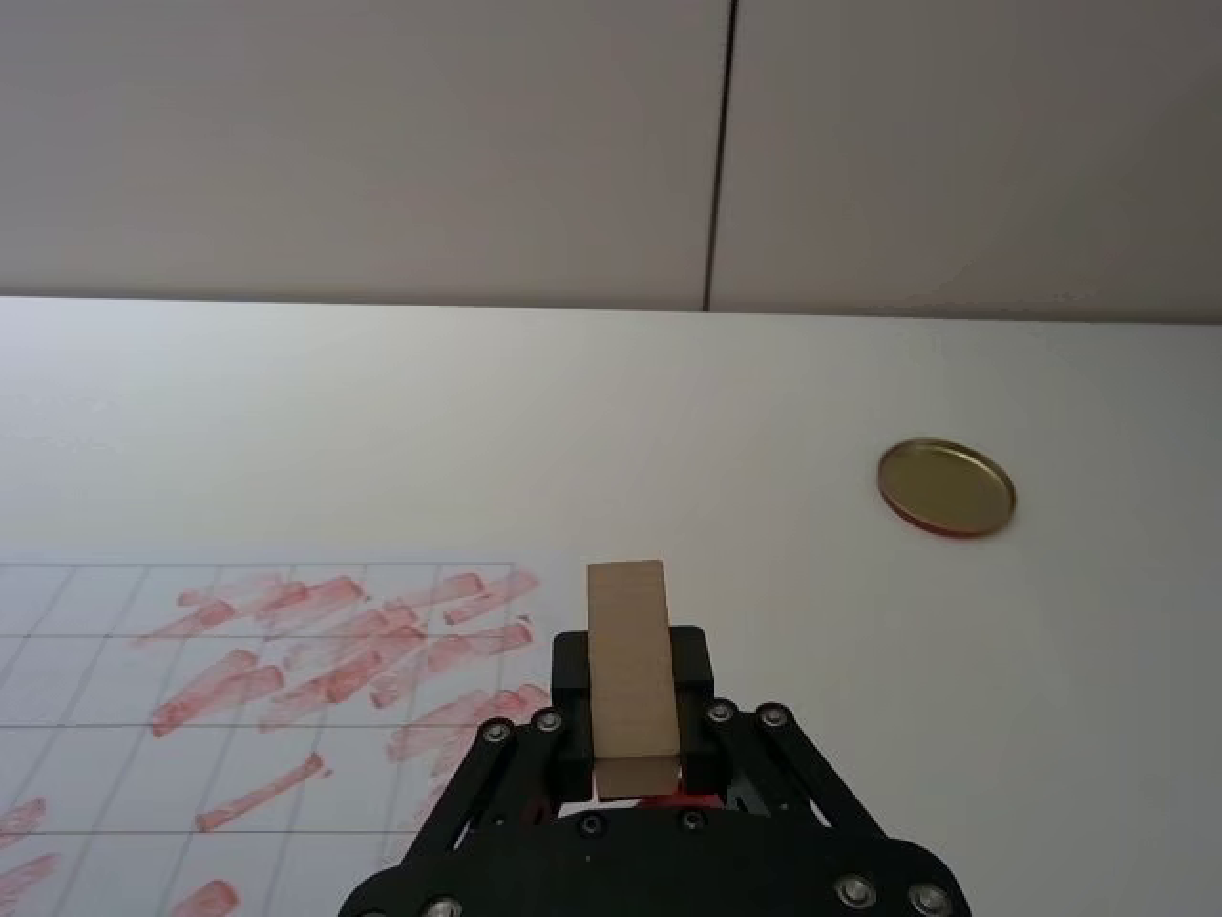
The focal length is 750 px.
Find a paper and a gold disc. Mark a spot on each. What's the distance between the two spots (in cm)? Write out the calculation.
Paper: at (235, 736), depth ≈ 28.3 cm
Gold disc: at (948, 488), depth ≈ 37.8 cm
Offset across the image ≈ 32.5 cm
Depth offset = 37.8 - 28.3 = 9.5 cm
Straight-line distance = √(offset across the image² + depth offset²) = √(32.5² + 9.5²) = 33.9 cm
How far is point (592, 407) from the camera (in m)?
0.421
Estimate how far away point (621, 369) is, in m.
0.445
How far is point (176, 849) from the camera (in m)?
0.253
